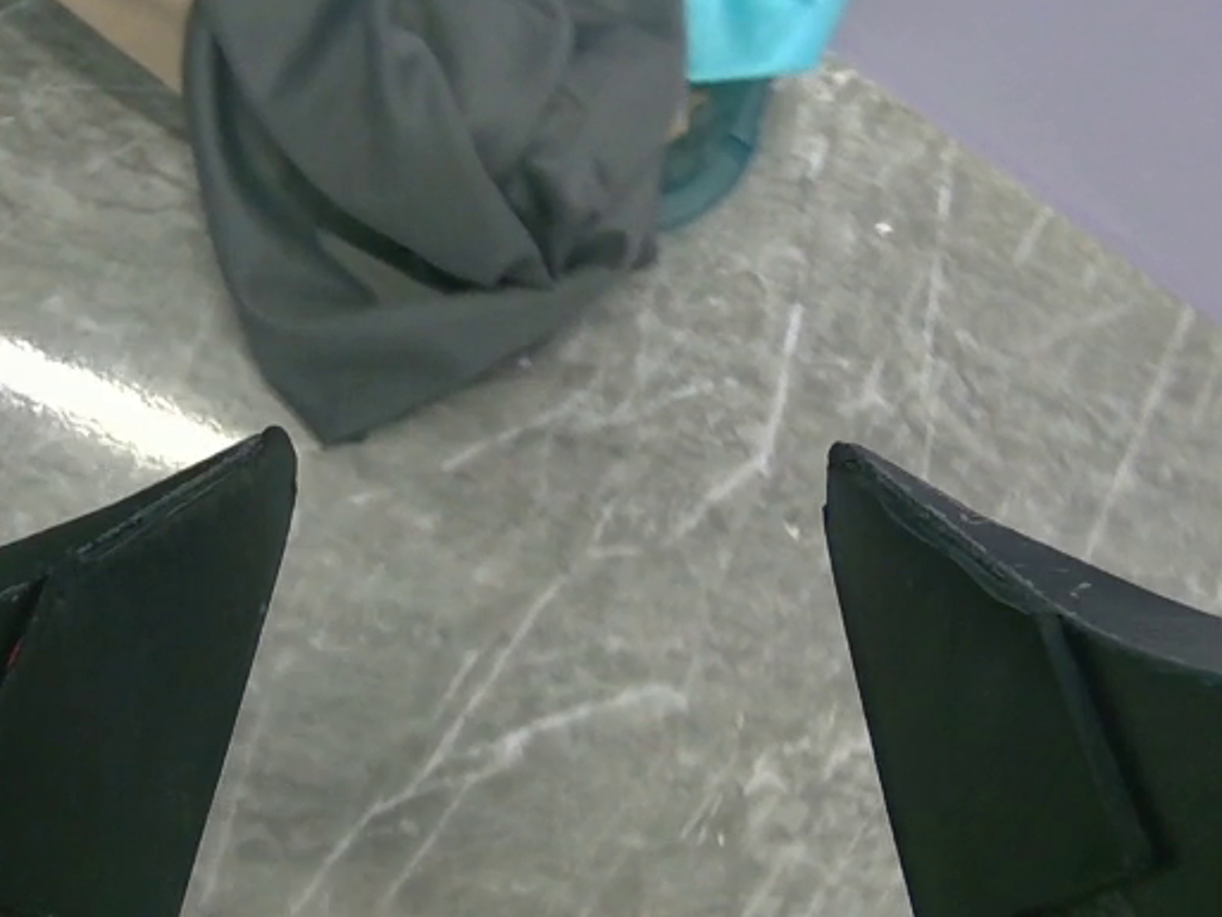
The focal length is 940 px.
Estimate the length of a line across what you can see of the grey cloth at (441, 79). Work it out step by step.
Physical size: about 19.8 cm
Endpoints: (191, 124), (682, 37)
Size in the image = sqrt((682 - 191)^2 + (124 - 37)^2) = 499 px
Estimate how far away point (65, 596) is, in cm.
8.7
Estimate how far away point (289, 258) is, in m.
0.36
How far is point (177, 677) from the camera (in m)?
0.11
